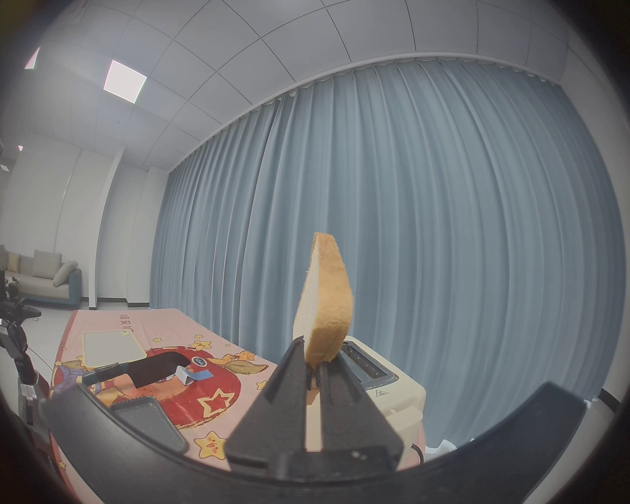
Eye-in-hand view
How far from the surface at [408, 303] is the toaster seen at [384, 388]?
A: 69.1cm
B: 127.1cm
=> A: 69.1cm
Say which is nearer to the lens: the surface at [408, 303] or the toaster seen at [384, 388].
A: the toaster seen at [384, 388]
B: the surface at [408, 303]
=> A: the toaster seen at [384, 388]
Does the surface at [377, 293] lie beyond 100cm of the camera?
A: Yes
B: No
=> B: No
